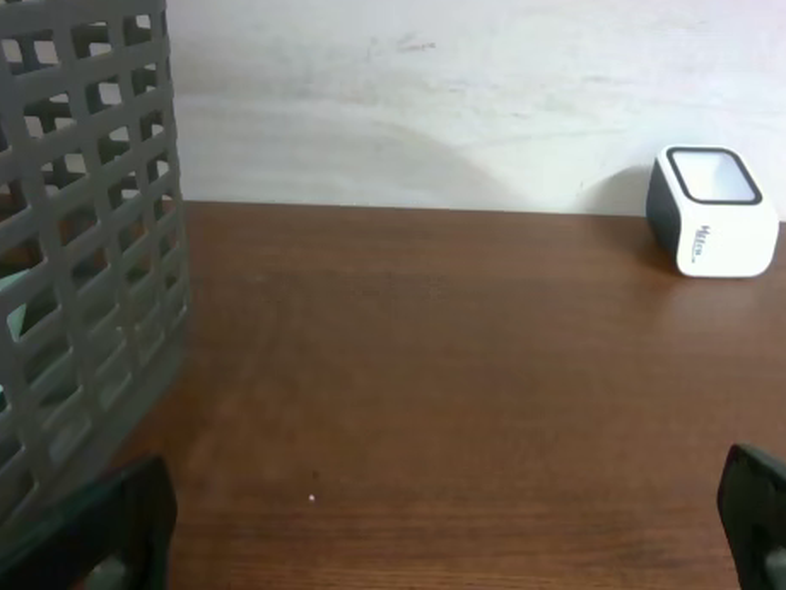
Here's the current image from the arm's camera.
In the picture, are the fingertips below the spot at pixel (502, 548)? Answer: nope
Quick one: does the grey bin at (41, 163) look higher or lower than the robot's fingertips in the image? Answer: higher
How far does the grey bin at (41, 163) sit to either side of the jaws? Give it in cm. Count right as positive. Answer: -15.5
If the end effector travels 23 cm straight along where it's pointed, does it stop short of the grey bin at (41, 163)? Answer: nope
